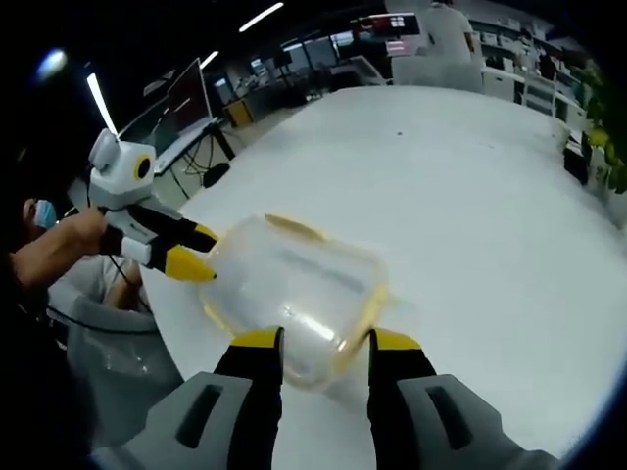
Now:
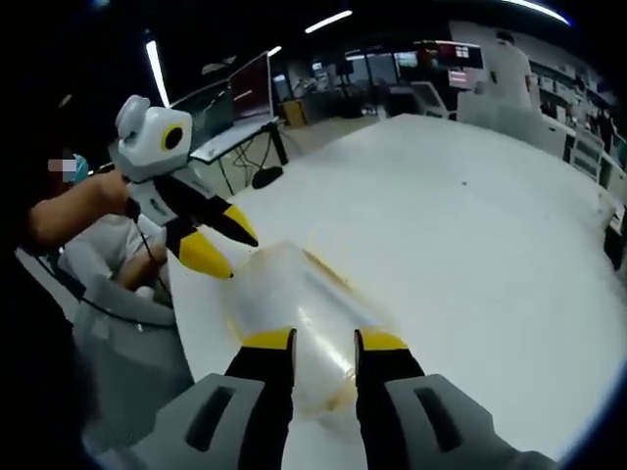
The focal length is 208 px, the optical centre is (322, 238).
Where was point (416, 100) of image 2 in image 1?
[358, 75]
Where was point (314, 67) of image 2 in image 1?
[253, 64]
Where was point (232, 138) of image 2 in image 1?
[179, 147]
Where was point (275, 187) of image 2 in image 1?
[226, 180]
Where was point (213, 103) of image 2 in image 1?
[159, 121]
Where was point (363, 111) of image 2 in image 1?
[308, 97]
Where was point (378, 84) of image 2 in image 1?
[319, 68]
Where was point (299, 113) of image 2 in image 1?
[244, 112]
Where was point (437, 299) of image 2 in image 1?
[386, 237]
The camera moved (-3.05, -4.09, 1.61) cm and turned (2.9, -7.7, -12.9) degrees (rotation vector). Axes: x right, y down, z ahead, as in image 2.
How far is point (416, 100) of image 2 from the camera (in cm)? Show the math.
In image 1: (358, 75)
Lens distortion: too large to triangulate
Estimated depth ≈ 310.9 cm
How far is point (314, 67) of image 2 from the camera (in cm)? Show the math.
In image 1: (253, 64)
Lens distortion: too large to triangulate
Estimated depth ≈ 366.2 cm
